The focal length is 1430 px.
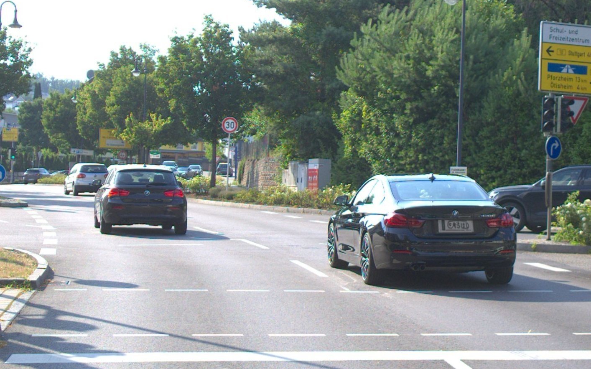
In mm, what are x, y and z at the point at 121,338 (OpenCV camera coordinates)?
(-1478, 1304, 12157)

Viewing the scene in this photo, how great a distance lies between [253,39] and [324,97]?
11974 mm

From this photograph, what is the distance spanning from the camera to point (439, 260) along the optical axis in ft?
54.3

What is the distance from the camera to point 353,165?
49.4 metres

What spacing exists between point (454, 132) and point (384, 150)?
4.21 metres

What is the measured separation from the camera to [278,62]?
57534mm

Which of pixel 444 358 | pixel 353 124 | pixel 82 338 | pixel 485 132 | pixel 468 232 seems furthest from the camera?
pixel 353 124

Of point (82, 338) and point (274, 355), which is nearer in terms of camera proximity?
point (274, 355)

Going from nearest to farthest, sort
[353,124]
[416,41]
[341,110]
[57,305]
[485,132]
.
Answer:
[57,305] → [485,132] → [416,41] → [353,124] → [341,110]

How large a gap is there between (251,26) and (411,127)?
22965mm

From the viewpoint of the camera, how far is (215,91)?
5438cm

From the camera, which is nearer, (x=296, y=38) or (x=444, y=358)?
(x=444, y=358)

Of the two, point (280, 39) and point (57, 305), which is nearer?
point (57, 305)

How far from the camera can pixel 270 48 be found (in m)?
57.3

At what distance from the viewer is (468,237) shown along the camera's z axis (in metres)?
16.7

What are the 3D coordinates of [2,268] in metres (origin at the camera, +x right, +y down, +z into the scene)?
(-3.71, 1.05, 18.03)

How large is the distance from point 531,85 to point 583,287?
22.9 metres

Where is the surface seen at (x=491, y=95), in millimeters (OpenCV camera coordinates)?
(5782, -2603, 42335)

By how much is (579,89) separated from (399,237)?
21405mm

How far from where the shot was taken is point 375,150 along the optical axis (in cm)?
4720

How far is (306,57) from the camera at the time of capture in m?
56.7

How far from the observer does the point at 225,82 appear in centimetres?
5493

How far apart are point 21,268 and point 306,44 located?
1531 inches
